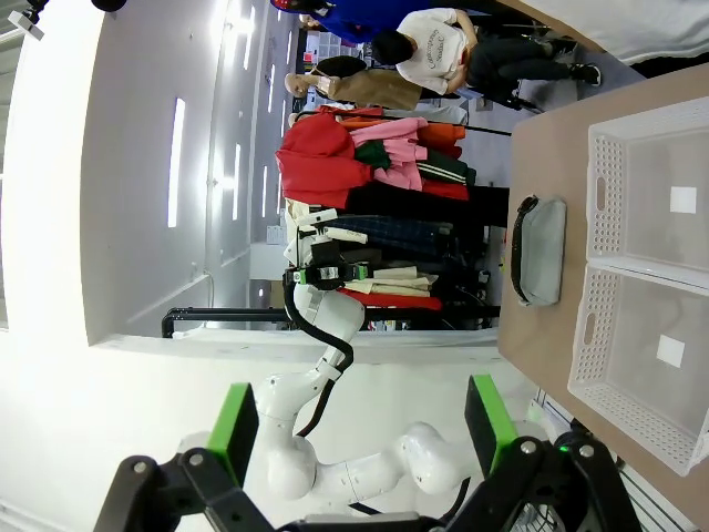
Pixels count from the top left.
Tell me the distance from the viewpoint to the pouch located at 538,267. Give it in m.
0.745m.
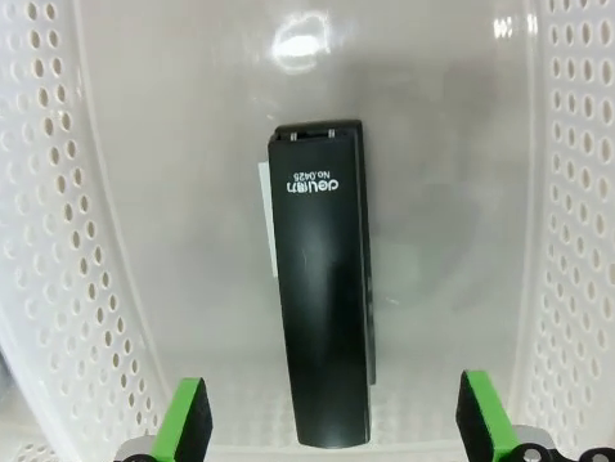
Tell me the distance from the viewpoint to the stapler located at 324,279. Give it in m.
0.150m.
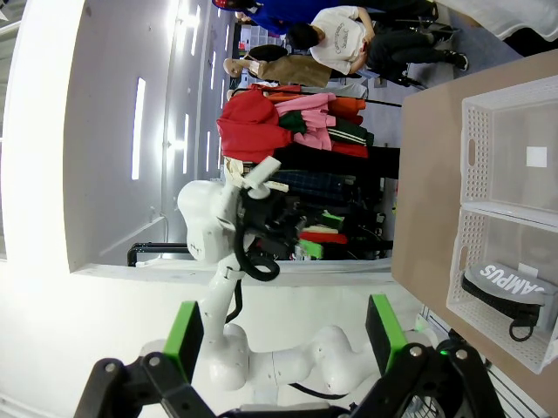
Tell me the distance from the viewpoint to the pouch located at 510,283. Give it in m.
0.433m.
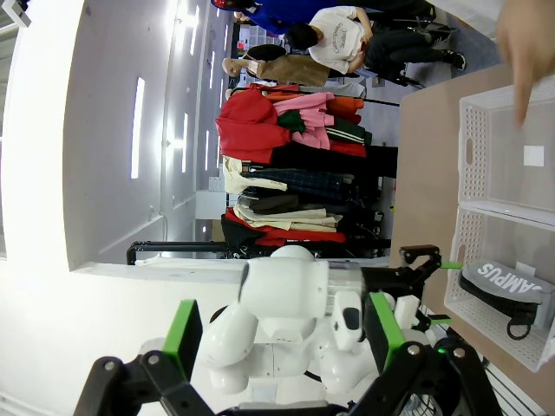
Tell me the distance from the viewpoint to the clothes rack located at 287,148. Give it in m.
1.844m.
